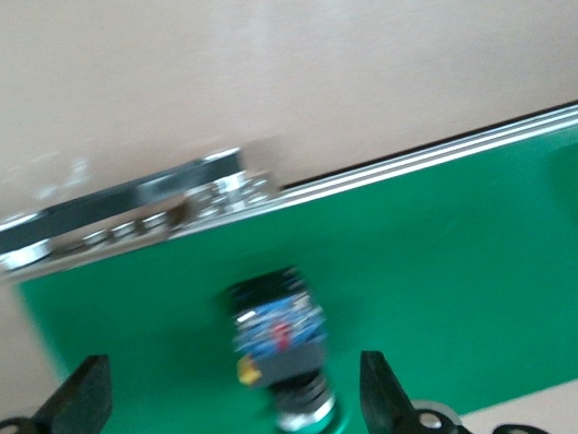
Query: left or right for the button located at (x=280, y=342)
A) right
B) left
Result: A
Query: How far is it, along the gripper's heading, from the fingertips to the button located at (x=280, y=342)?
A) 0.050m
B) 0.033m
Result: B
